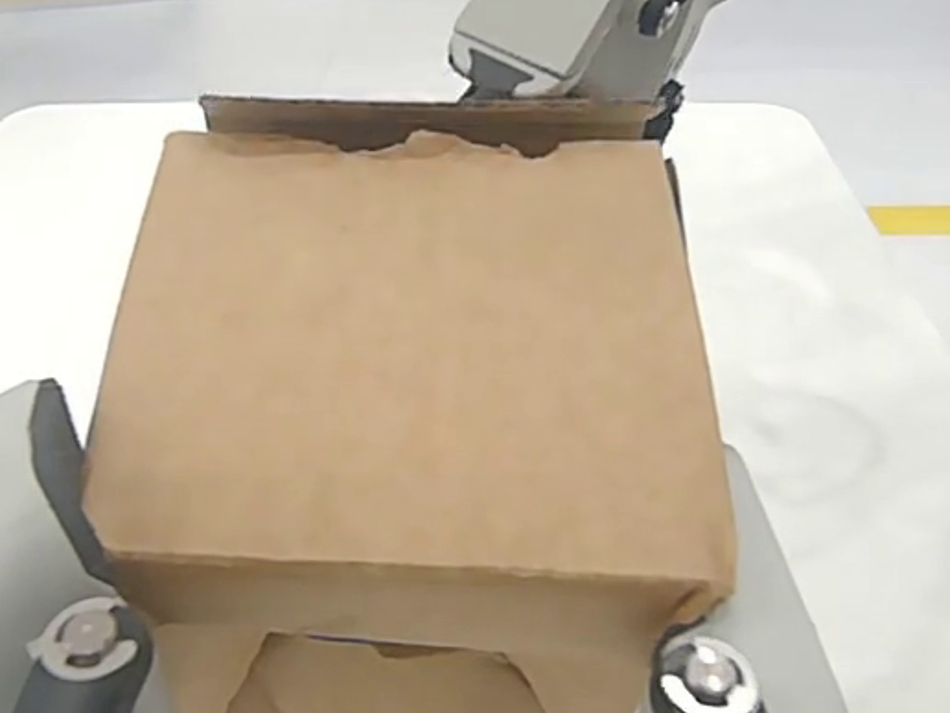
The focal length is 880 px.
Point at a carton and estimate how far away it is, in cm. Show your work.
Position in the image: (402, 362)
Edge pixels: (89, 427), (725, 462)
Size in pixels = sqrt((725 - 89)**2 + (462 - 427)**2) = 637 px
Actual size ~ 7.9 cm
Depth = focal length * actual size / size in pixels = 880 * 7.9 / 637 = 10.9 cm
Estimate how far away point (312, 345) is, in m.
0.116
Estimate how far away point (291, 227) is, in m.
0.125
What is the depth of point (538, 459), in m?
0.108
